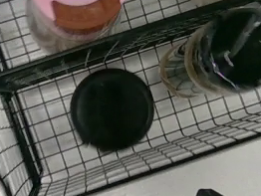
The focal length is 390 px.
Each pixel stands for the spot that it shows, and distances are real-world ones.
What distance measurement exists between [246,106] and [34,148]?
0.184 meters

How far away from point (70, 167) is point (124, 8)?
0.137 meters

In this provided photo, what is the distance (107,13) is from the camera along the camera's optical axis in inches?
7.28

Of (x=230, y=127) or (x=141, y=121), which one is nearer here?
(x=141, y=121)

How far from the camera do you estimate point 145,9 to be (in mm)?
324

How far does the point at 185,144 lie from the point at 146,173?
0.098m

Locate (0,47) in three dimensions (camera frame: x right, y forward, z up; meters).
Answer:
(-0.105, 0.313, 0.040)

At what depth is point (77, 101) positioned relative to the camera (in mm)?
186

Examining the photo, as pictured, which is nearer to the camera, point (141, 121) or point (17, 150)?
point (141, 121)

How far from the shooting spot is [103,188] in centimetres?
21.5

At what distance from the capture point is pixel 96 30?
7.55 inches

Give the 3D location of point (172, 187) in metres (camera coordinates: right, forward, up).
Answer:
(0.037, 0.335, -0.078)

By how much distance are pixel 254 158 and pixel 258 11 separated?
0.182 meters

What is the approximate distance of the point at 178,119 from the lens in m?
0.333

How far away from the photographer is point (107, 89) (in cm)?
18.5

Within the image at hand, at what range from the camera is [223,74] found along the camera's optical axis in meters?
0.194

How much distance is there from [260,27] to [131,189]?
0.186 meters

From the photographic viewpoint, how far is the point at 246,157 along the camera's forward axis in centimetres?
34.4

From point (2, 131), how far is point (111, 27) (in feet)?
0.501

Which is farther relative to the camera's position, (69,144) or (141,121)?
(69,144)

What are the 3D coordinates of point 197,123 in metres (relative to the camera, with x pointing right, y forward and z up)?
(0.057, 0.337, -0.023)
